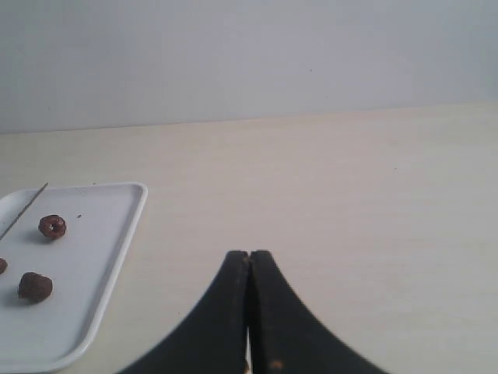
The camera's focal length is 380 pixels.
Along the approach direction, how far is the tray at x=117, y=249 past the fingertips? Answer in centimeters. 25.9 cm
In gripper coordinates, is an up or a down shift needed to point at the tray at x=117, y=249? down
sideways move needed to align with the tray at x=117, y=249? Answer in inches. left 5.4 in
